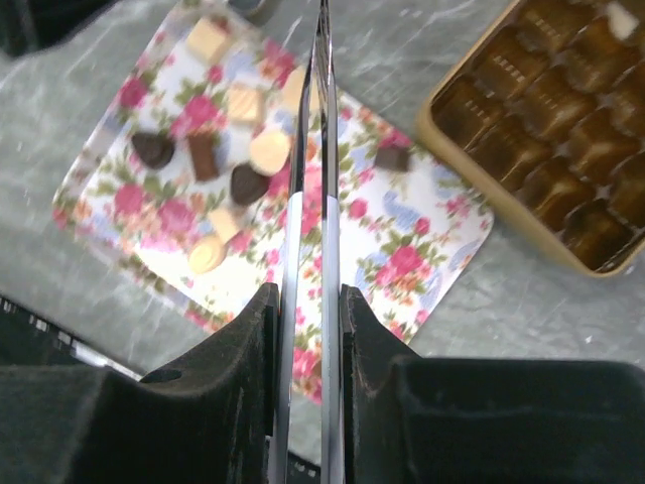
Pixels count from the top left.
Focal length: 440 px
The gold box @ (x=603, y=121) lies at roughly 0.295 m from the camera.
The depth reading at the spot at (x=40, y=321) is 0.374 m.
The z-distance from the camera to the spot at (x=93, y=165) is 0.352 m.
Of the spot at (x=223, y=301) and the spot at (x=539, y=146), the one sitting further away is the spot at (x=223, y=301).
